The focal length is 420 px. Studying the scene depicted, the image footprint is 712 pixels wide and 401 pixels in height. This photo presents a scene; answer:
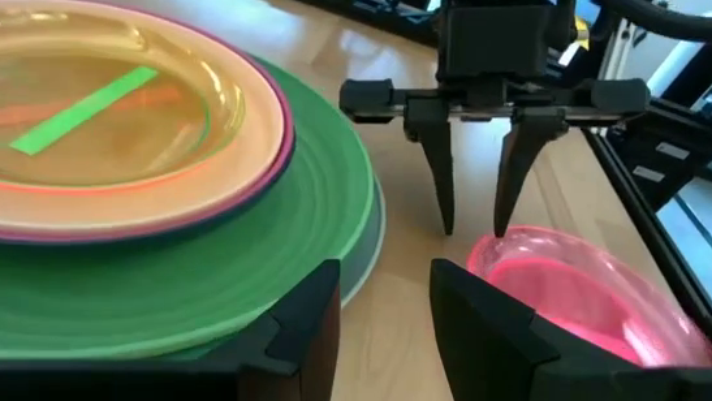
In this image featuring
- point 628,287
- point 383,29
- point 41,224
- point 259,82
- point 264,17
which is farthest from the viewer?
point 383,29

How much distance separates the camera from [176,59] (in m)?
0.245

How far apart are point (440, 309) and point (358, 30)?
517 mm

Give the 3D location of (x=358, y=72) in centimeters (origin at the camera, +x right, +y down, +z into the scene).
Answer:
(0.2, -13.7, 45.2)

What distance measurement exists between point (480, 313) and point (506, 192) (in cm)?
20.8

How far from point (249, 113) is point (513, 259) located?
0.195 metres

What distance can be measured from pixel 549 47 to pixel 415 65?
31.8 cm

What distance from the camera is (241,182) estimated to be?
0.182 metres

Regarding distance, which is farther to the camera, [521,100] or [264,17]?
[264,17]

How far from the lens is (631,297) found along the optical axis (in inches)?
10.95

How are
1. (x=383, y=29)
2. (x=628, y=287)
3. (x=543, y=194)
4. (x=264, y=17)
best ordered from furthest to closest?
(x=383, y=29), (x=264, y=17), (x=543, y=194), (x=628, y=287)

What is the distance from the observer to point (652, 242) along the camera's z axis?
1.205ft

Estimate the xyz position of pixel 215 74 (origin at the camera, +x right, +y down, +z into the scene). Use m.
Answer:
(-0.081, -0.073, 0.241)

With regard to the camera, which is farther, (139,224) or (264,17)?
(264,17)

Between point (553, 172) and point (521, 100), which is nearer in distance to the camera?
point (521, 100)

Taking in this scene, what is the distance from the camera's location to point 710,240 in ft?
6.960

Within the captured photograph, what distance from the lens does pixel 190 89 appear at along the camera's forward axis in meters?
0.239

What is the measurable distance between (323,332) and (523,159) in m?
0.223

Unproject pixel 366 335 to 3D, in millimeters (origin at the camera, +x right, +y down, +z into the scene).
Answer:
(5, 69, 214)

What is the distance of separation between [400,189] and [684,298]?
22.9 cm

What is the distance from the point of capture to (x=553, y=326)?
7.1 cm

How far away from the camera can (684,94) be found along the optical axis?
4.658ft

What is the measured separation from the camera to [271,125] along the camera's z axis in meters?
0.216
